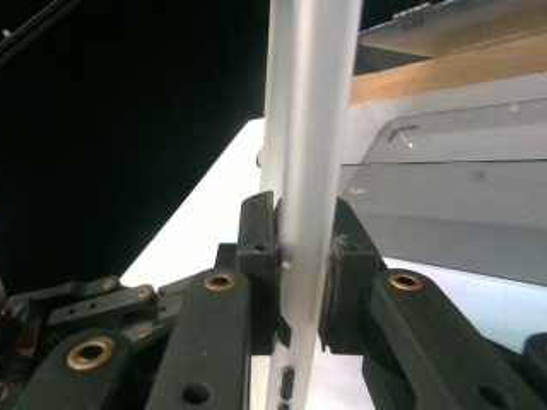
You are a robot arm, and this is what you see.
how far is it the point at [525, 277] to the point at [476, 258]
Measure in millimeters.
29 millimeters.
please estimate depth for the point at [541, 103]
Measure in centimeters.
29.6 centimeters.
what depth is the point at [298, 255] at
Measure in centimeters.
8.1 centimeters.
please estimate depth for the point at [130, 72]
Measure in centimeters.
84.7 centimeters.
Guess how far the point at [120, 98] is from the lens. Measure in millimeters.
843 millimeters.
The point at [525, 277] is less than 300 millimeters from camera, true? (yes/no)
Yes.
